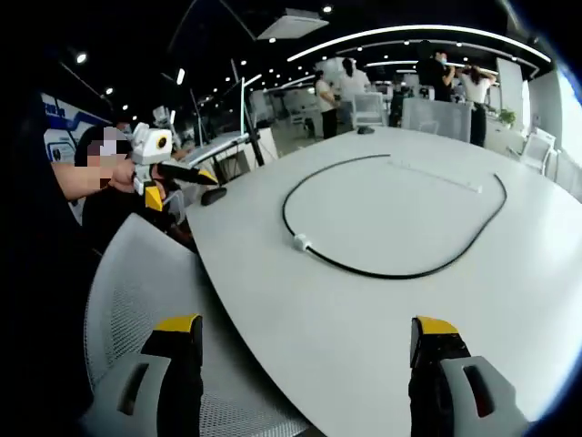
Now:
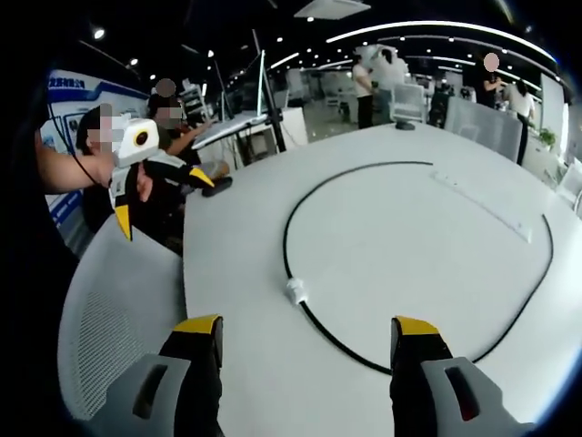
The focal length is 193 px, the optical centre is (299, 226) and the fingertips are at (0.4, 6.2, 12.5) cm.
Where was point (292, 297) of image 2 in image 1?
[300, 247]
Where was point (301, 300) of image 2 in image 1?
[306, 246]
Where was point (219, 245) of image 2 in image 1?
[229, 231]
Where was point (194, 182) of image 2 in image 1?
[202, 180]
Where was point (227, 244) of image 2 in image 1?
[236, 229]
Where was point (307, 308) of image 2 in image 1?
[313, 249]
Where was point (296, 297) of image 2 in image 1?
[303, 245]
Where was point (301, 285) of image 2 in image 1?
[304, 236]
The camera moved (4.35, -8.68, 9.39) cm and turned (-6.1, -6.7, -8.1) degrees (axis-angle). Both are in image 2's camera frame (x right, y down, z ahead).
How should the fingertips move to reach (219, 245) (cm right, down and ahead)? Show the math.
Match in image 1: (229, 231)
Lens distortion: small
Corrected for the turn = (229, 231) rotated by (6.1, 6.7, 8.1) degrees = (255, 203)
Disparity in y = 203 − 245 = -42 px
Pixels from centre = 203 − 226 = -23 px
Depth = (focal length × move down − pixels from centre × move ahead) / disparity = (193 × (-8.68) − (-23) × 9.39) / (-42) = (-1675.24 − (-215.97)) / (-42) = -1459.27 / (-42) = 34.7 cm
Right of the camera ≈ -15.4 cm
Down from the camera ≈ 3.6 cm
From the fingertips = (right, down, depth) − fingertips = (-15.4, 3.6, 34.7) − (0.4, 6.2, 12.5) = (-15.8, -2.6, 22.2) cm
If I closed now, would that point be between the fingertips? no
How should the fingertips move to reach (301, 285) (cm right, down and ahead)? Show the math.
Match in image 1: (304, 236)
Lens distortion: small
Corrected for the turn = (304, 236) rotated by (6.1, 6.7, 8.1) degrees = (327, 218)
Disparity in y = 218 − 285 = -67 px
Pixels from centre = 218 − 226 = -8 px
Depth = (focal length × move down − pixels from centre × move ahead) / disparity = (193 × (-8.68) − (-8) × 9.39) / (-67) = (-1675.24 − (-75.12)) / (-67) = -1600.12 / (-67) = 23.9 cm
Right of the camera ≈ 0.2 cm
Down from the camera ≈ 7.5 cm
From the fingertips = (right, down, depth) − fingertips = (0.2, 7.5, 23.9) − (0.4, 6.2, 12.5) = (-0.2, 1.3, 11.4) cm
If I closed now, would that point be between the fingertips? no
